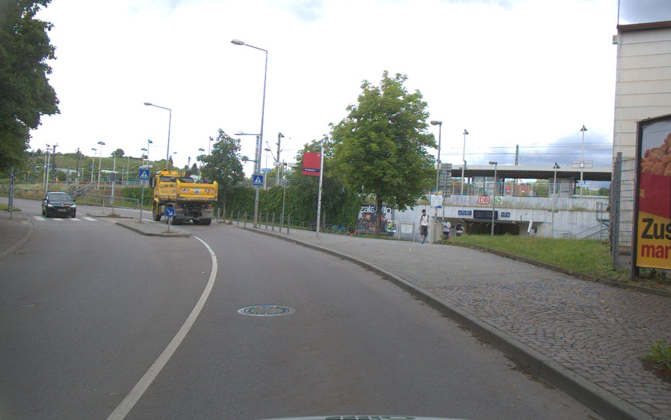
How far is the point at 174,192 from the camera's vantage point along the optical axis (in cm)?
3516

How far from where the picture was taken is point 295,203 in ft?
194

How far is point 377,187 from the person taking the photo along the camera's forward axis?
3874 cm

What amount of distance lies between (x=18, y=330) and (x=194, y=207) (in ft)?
95.0

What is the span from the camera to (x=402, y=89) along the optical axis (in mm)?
38622

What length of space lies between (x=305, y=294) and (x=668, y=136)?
7.09 m

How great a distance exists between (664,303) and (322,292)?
5.60 m

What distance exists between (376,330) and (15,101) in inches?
659

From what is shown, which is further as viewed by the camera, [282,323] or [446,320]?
[446,320]

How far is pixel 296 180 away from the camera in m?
54.8

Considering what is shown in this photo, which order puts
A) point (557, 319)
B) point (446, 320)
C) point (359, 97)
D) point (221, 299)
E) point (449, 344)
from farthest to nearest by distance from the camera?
point (359, 97)
point (221, 299)
point (446, 320)
point (557, 319)
point (449, 344)

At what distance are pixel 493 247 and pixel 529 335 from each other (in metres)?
14.0

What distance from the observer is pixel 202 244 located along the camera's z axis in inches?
806

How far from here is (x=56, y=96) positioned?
22009 millimetres

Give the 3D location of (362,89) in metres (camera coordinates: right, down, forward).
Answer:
(1.54, -7.77, 39.38)

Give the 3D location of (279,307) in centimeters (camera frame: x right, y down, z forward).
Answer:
(-95, 148, 868)

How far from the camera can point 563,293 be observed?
9.72 m

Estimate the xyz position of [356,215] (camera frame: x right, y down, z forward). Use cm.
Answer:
(150, 87, 5606)

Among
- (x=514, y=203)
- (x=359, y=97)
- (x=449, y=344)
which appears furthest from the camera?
(x=514, y=203)

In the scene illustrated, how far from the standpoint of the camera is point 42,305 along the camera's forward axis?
8721 mm

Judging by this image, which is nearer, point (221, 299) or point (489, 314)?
point (489, 314)

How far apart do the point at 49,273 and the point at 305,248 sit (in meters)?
9.77

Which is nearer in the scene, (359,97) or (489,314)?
(489,314)
